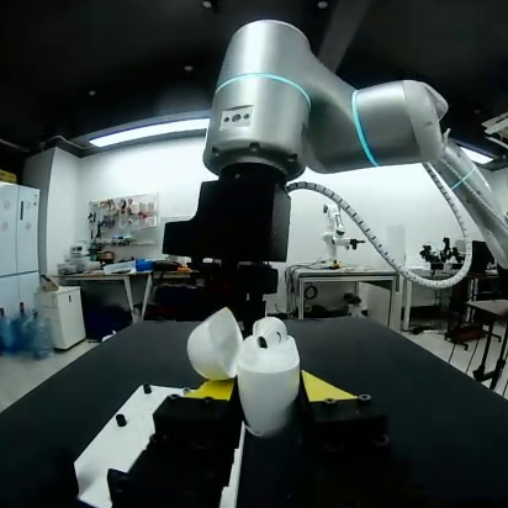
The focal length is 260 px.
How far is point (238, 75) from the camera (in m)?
0.186
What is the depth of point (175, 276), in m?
2.579
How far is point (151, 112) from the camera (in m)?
2.661
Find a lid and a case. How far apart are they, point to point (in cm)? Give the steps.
Lid: pixel (216, 342), depth ≈ 10.9 cm
Case: pixel (268, 384), depth ≈ 9.7 cm
Difference across the image ≈ 2.7 cm
Depth difference = 10.9 − 9.7 = 1.2 cm
Straight-line distance = √(difference across the image² + depth difference²) = √(2.7² + 1.2²) = 3.0 cm
